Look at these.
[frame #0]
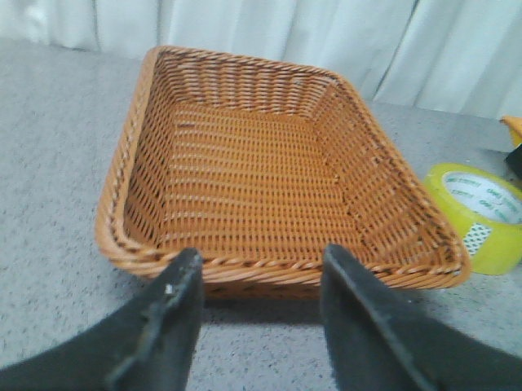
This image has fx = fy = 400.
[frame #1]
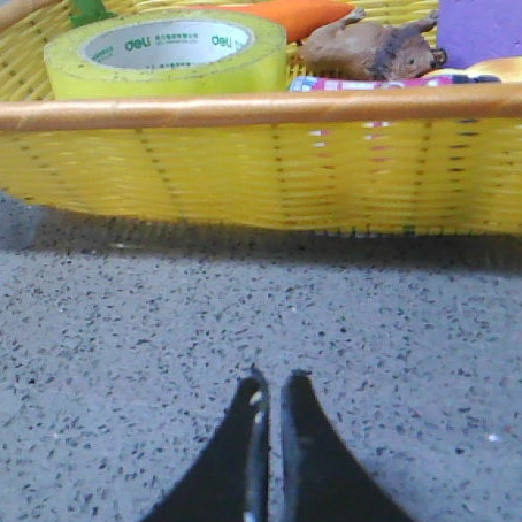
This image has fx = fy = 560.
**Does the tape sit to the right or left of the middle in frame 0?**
Right.

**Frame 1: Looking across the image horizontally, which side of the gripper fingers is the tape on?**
Left.

